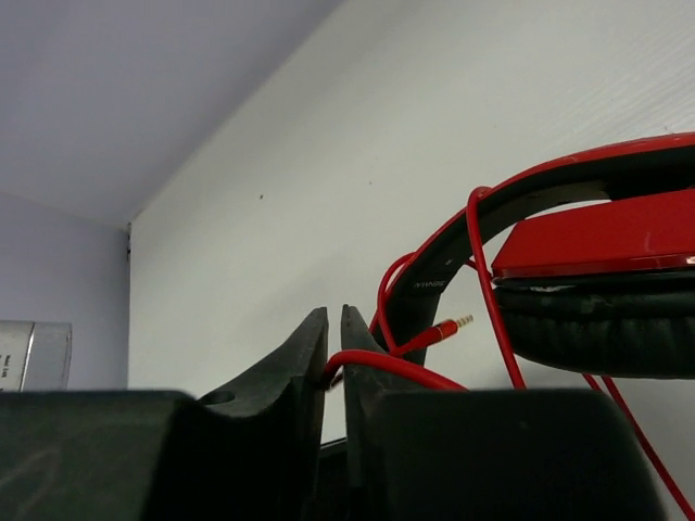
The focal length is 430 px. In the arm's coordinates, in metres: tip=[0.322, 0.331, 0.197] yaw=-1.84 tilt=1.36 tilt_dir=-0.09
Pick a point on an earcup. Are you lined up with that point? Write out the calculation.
Earcup: pixel (631, 330)
Spot straight below the gripper: (519, 375)
Error right in the image ≈ 0.085 m
Error up in the image ≈ -0.020 m (measured in the arm's xy plane; from this camera angle, the point appears above the landing spot)
Image right, in the arm's axes = (cos(yaw), sin(yaw)) = (cos(-1.84), sin(-1.84)) = (-0.266, -0.964)
Image up, in the arm's axes = (-sin(yaw), cos(yaw)) = (0.964, -0.266)
Move = error right * image right + error up * image up = 0.085 * (-0.266, -0.964) + (-0.020) * (0.964, -0.266) = (-0.042, -0.077) m
Target = tip + move = (0.322, 0.331) + (-0.042, -0.077) = (0.280, 0.254) m
Length of the move = sqrt((-0.042)^2 + (-0.077)^2) = 0.088 m
Lined up (within 0.02 m)? 0.088 >= 0.02, so no
